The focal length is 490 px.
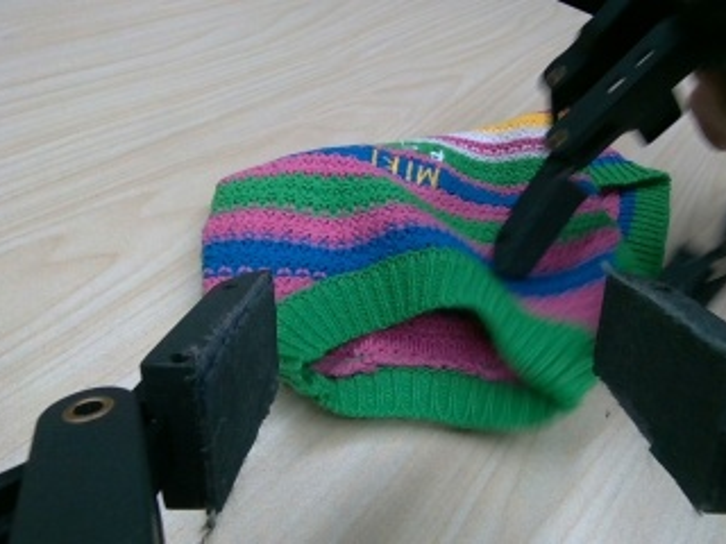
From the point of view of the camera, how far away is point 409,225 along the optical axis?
6.52 inches

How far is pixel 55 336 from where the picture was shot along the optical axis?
0.545 ft

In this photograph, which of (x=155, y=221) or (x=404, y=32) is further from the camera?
(x=404, y=32)

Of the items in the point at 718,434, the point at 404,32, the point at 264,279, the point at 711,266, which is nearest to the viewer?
the point at 718,434

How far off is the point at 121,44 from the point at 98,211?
5.75 inches

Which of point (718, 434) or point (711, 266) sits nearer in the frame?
point (718, 434)

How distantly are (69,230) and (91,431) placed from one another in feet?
0.530

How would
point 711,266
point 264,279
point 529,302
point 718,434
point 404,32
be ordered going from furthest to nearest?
1. point 404,32
2. point 529,302
3. point 711,266
4. point 264,279
5. point 718,434

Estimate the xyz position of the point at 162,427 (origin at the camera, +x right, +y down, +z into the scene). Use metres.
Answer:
(-0.027, 0.021, 0.067)

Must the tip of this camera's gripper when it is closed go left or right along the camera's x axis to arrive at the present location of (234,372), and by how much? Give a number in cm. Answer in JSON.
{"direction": "left", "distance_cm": 3.7}

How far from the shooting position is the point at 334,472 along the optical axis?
0.476 feet

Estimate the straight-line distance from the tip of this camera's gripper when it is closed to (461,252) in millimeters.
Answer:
51

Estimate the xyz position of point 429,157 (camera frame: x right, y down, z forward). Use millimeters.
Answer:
(30, -50, 214)

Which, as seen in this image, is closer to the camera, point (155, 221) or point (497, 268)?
point (497, 268)

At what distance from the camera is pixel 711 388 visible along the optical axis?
0.218 ft

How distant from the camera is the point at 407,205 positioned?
174mm

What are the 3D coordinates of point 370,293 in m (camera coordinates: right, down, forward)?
(0.003, 0.007, 0.157)

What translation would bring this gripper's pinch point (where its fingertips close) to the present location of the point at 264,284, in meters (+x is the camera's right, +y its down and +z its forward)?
(-0.036, -0.004, -0.018)

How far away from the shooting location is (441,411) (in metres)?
0.154

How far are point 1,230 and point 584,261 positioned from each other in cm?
22.2

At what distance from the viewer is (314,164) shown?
0.621ft

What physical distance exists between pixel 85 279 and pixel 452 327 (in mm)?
132

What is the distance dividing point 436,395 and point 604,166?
16.3 centimetres

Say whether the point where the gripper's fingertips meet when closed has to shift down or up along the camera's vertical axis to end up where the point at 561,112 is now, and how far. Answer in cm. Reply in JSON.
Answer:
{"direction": "up", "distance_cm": 6.0}

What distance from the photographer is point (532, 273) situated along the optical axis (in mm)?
180

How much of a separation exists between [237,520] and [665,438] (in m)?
0.109

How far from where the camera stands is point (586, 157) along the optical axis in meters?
0.153
